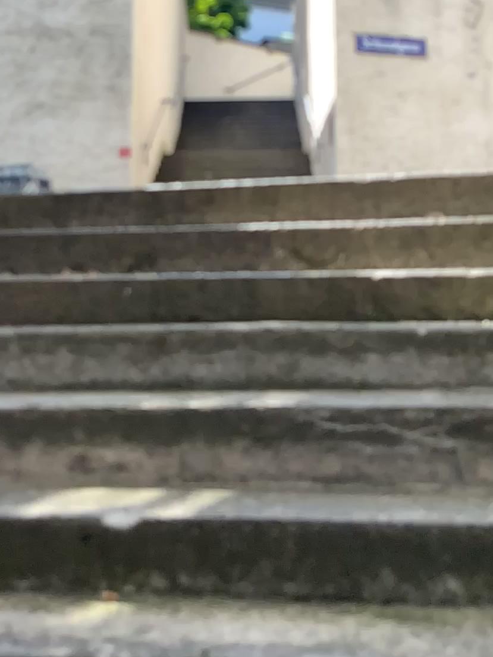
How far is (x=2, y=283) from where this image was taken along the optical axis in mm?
2914

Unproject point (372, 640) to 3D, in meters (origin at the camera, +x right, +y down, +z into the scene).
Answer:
(0.20, 0.48, 1.50)

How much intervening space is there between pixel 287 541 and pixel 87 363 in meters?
0.86

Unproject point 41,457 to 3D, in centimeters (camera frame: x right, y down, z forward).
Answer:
(-45, 28, 209)

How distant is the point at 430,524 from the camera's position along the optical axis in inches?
68.1

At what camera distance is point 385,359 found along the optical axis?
7.51 ft

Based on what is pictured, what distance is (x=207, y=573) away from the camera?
174 cm

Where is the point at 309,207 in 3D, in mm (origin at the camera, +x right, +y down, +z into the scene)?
(206, -391, 3002)

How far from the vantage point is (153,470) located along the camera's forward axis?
2033 mm

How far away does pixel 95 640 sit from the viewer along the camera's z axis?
1532 millimetres

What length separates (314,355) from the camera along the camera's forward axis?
234 cm

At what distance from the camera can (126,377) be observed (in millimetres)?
2308

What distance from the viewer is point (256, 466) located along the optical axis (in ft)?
6.58
